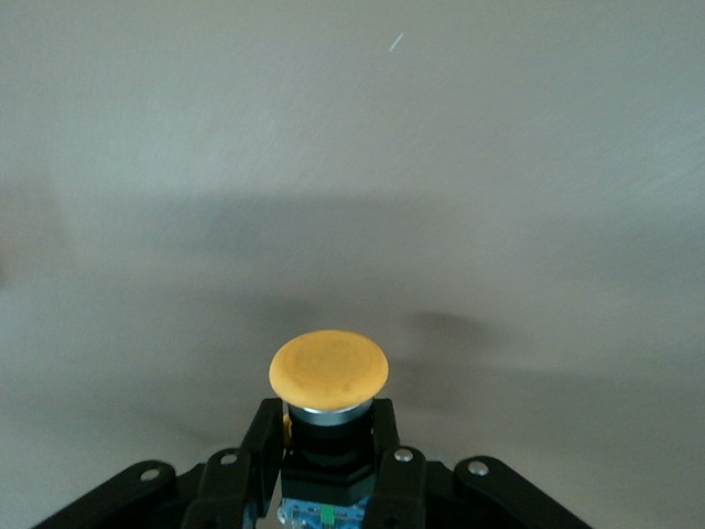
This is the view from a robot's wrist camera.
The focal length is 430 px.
**The button near <329, 375> vs the surface at <104, 98>, which is nearer the lens?**
The button near <329, 375>.

**Give me the range from the camera to the surface at <606, 196>.**
Approximately 0.180 meters.

**When you look at this photo, can you tell me which of the two, the surface at <589, 295> or the surface at <112, 147>, is positioned farther away from the camera that took it?**
The surface at <112, 147>.

**Is the surface at <654, 452> less than 0.42 meters out from the lens? True or false?**
True.

**The surface at <386, 65> is how far from the camera?**
Approximately 0.193 meters.

**Depth reading at the surface at <332, 152>?**
Approximately 0.206 meters.

